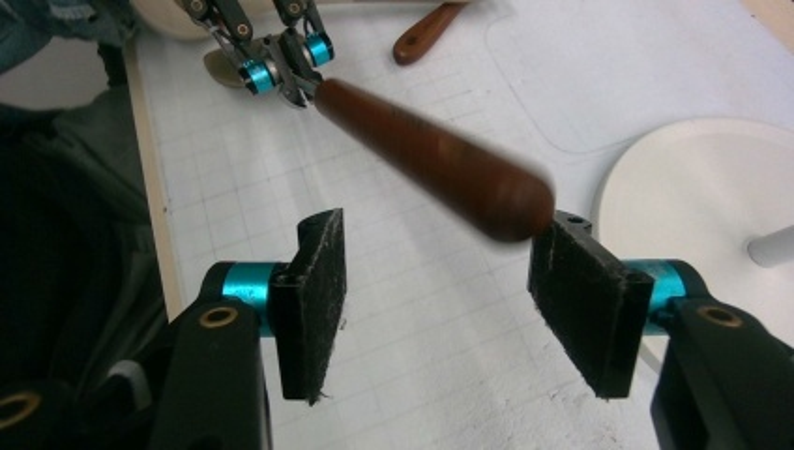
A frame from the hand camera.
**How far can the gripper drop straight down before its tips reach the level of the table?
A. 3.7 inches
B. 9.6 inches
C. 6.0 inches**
C. 6.0 inches

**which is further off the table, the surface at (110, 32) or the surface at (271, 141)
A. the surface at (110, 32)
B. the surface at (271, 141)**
A. the surface at (110, 32)

